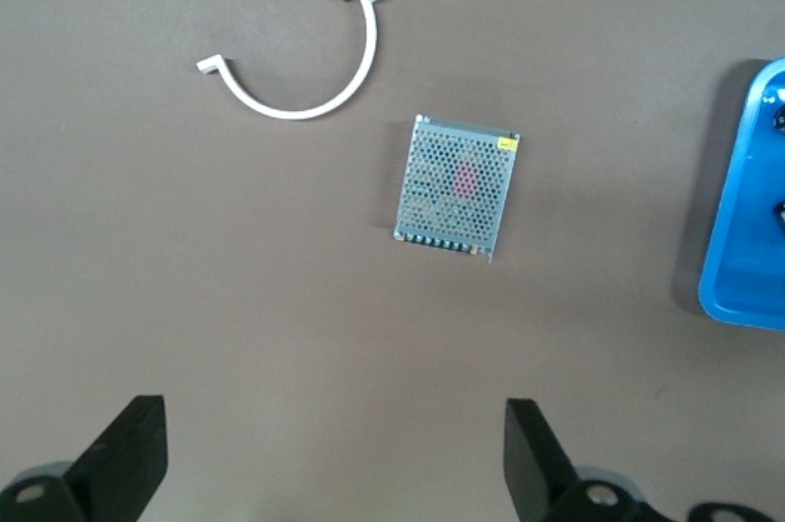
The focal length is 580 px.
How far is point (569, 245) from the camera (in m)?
0.601
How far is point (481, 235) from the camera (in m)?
0.570
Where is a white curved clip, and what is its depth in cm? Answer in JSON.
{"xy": [212, 64], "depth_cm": 56.1}
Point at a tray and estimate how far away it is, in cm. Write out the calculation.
Pixel: (760, 283)
Edges: (770, 64), (770, 328)
Apparent size = 328 - 64 = 264 px
True size ≈ 26.0 cm
Distance = focal length * true size / apparent size = 580 * 26.0 / 264 = 57.1 cm
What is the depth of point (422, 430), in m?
0.651
